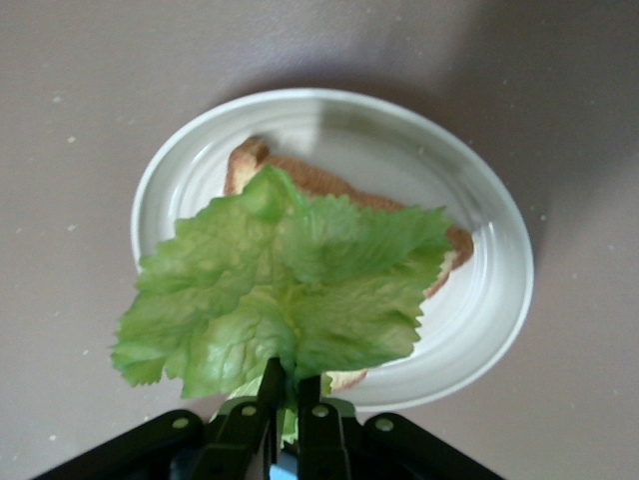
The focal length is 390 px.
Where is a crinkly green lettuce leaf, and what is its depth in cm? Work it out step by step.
Pixel: (316, 282)
Endpoints: (141, 261), (415, 328)
Size in the image = sqrt((415 - 141)^2 + (328 - 261)^2) = 282 px
Real size: about 11.0 cm
Distance = focal length * real size / size in the image = 390 * 11.0 / 282 = 15.2 cm
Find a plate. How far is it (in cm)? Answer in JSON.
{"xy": [391, 152], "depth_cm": 16.8}
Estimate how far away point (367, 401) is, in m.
0.252
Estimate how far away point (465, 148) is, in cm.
14.7
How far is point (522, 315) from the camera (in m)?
0.186
